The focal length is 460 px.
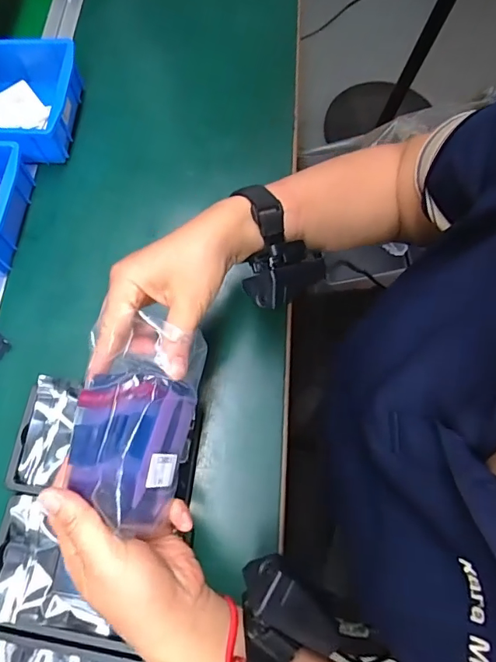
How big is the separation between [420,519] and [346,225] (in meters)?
0.22

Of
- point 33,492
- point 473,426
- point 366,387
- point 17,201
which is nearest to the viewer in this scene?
point 473,426

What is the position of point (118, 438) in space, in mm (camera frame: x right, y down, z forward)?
(-82, 65, 292)

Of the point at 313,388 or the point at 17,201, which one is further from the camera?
the point at 313,388

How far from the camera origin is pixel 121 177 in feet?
1.70

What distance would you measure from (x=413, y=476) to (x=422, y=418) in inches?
1.28

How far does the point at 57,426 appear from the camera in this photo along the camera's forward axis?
41.9cm

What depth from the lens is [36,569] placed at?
15.68 inches

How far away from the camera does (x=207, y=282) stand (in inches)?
12.81

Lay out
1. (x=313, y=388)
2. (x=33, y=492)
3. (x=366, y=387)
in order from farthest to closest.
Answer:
1. (x=313, y=388)
2. (x=33, y=492)
3. (x=366, y=387)

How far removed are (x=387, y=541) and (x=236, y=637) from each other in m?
0.11

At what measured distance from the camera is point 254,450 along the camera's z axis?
0.43m

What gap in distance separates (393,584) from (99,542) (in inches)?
6.63

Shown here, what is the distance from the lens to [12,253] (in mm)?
464

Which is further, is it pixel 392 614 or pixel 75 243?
pixel 75 243

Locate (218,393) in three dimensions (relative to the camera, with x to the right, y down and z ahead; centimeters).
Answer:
(-3.0, 5.6, 45.0)

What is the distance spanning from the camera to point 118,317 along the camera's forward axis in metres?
0.32

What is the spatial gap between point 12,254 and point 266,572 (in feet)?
1.25

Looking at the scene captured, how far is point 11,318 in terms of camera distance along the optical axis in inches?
17.61

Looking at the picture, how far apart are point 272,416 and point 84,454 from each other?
191 mm

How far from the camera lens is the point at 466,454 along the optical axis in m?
0.25

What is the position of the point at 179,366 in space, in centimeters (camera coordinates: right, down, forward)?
(-4.7, 2.2, 31.0)

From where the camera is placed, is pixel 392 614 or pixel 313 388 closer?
pixel 392 614
